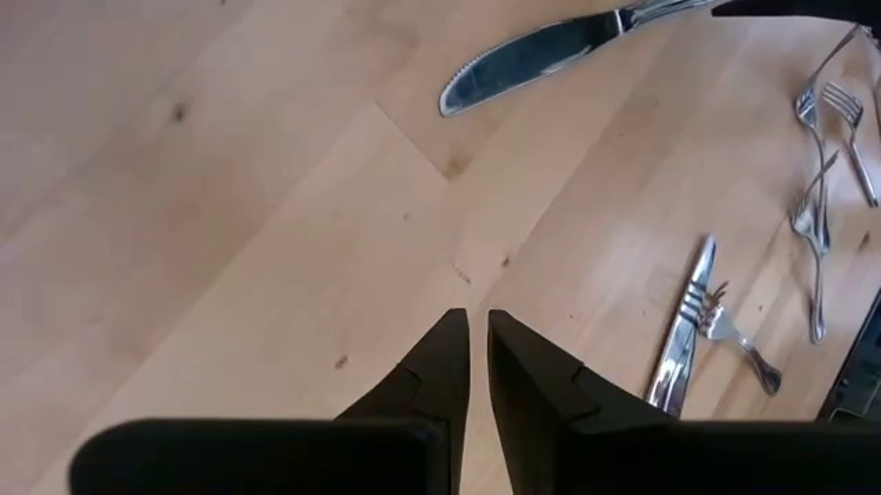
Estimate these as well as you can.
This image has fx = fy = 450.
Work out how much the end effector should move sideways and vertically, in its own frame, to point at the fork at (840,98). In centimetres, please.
The gripper should go 29.6 centimetres right and 5.1 centimetres up.
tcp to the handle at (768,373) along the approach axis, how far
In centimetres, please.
About 20.7 centimetres, forward only.
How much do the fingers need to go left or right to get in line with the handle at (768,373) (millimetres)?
Close to 252 millimetres right.
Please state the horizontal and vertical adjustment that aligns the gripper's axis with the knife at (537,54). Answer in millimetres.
Go 29 millimetres right and 70 millimetres up.
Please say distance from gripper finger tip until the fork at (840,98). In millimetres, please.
roughly 401 millimetres
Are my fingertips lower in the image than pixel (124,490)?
No.
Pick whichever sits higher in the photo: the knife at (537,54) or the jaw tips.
In the photo, the knife at (537,54) appears higher than the jaw tips.
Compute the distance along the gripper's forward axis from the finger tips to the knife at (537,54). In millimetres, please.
Approx. 112 millimetres.
